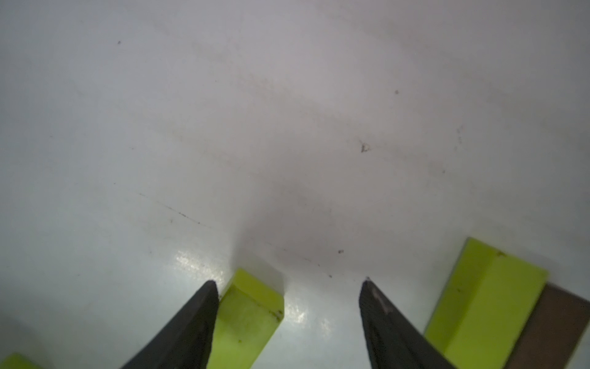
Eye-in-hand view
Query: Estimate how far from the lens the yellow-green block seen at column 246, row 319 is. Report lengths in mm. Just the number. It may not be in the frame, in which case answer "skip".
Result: 95
